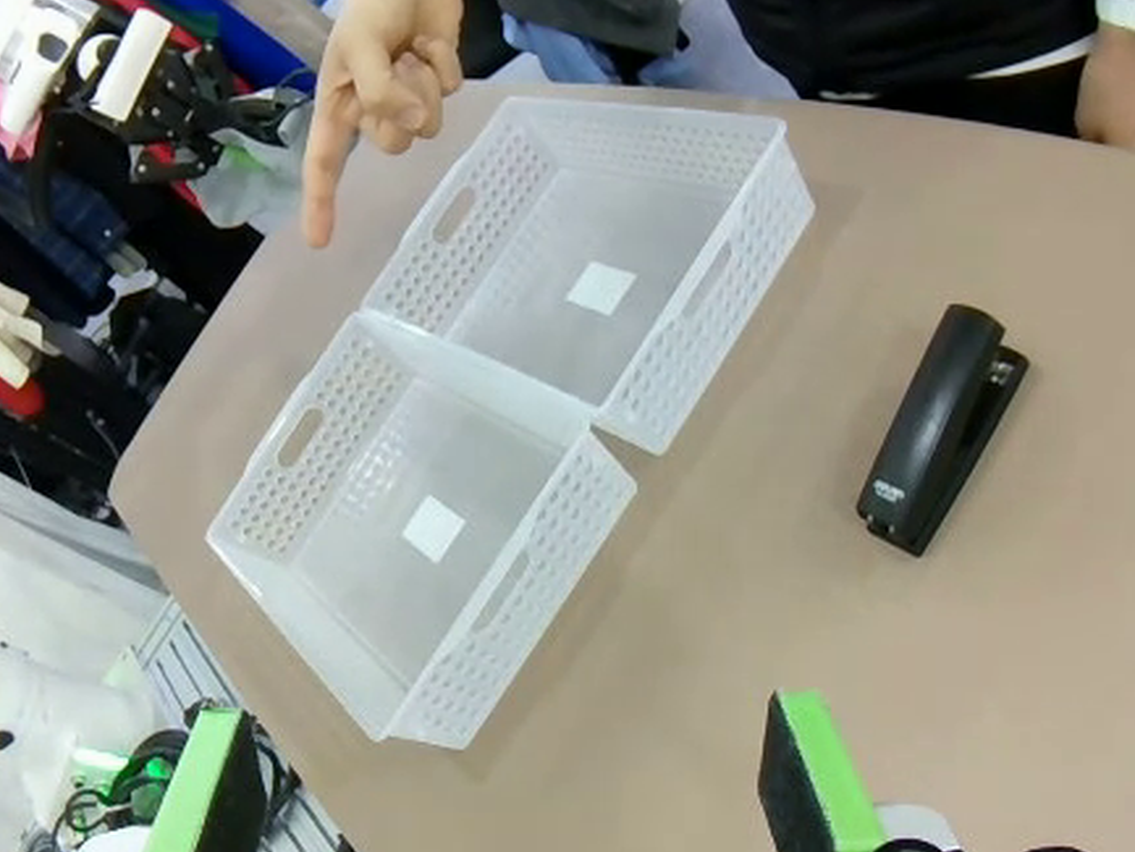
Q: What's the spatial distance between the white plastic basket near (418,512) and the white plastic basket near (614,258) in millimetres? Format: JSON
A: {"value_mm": 232}
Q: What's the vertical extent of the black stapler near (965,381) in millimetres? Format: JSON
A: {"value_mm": 52}
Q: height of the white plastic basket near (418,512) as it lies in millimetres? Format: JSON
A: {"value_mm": 73}
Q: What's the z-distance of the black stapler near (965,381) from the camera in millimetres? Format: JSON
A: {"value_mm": 412}
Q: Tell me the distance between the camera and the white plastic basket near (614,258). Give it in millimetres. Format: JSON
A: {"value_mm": 676}
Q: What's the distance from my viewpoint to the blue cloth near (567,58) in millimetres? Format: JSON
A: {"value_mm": 2101}
